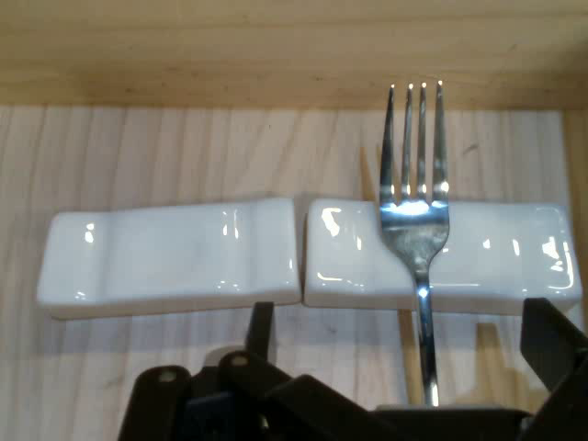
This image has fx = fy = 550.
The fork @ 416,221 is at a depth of 0.217 metres.
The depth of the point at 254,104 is 0.261 metres.
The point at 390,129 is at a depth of 0.220 metres.
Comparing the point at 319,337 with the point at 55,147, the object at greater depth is the point at 55,147.
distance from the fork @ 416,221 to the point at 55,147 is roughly 0.171 metres
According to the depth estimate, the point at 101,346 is 0.234 metres from the camera.
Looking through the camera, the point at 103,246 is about 0.228 metres away.
